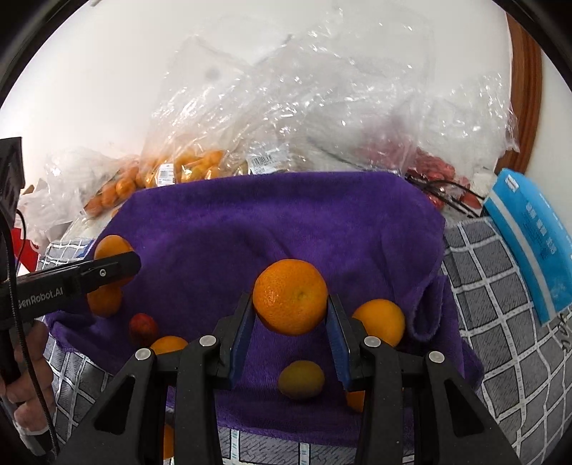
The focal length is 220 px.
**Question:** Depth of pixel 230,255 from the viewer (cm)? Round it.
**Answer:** 19

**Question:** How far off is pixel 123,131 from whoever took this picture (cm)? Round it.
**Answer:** 31

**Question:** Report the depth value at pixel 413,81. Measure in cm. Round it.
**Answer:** 13

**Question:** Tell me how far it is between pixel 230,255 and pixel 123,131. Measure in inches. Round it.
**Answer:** 16

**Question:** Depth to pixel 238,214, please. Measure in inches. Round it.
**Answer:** 9

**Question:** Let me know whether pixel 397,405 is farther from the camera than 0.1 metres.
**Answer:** No.

